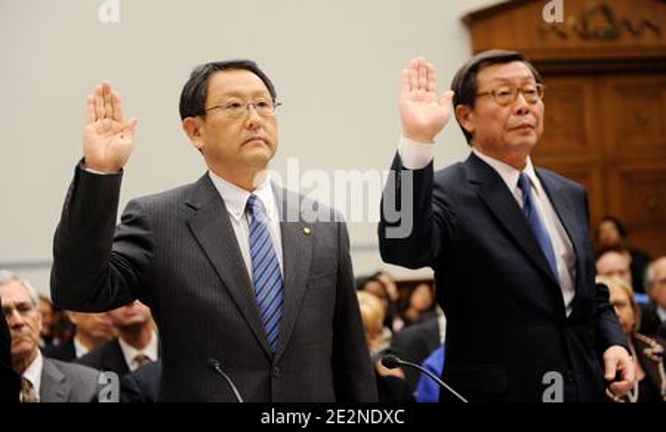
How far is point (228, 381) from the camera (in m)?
3.742
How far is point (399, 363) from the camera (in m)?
3.475
